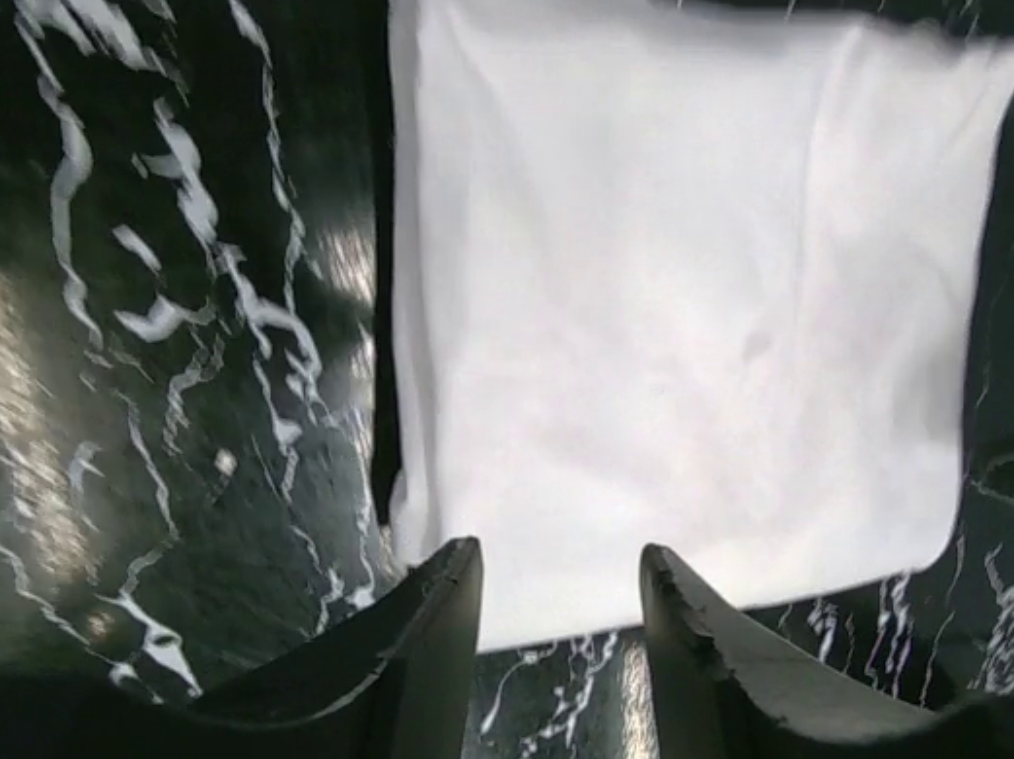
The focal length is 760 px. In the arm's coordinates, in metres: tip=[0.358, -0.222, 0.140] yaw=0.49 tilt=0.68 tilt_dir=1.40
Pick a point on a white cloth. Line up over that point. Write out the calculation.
White cloth: at (689, 230)
Where the gripper would land: (413, 417)
Offset right in the image ~ 0.100 m
Offset up in the image ~ 0.056 m
Image right, in the arm's axes = (cos(yaw), sin(yaw)) = (cos(0.49), sin(0.49)) = (0.882, 0.471)
Image up, in the arm's axes = (-sin(yaw), cos(yaw)) = (-0.471, 0.882)
Move = offset right * image right + offset up * image up = 0.100 * (0.882, 0.471) + 0.056 * (-0.471, 0.882) = (0.062, 0.096) m
Goal = tip + move = (0.358, -0.222) + (0.062, 0.096) = (0.420, -0.126) m
Length of the move = sqrt(0.062**2 + 0.096**2) = 0.114 m
Lined up already (within 0.02 m)? 0.114 >= 0.02, so no
